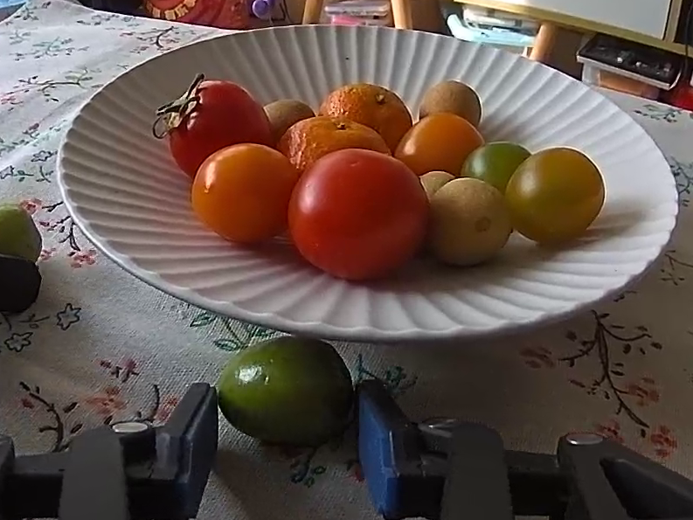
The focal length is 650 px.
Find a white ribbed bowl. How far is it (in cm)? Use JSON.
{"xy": [121, 183], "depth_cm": 20.0}
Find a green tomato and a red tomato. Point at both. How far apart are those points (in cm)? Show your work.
Green tomato: at (490, 163), depth ≈ 20.4 cm
Red tomato: at (359, 211), depth ≈ 16.8 cm
Difference across the image ≈ 5.1 cm
Depth difference = 20.4 - 16.8 = 3.6 cm
Distance = √(difference across the image² + depth difference²) = √(5.1² + 3.6²) = 6.2 cm
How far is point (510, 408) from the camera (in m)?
0.164
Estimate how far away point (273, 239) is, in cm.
18.9
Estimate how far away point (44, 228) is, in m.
0.239
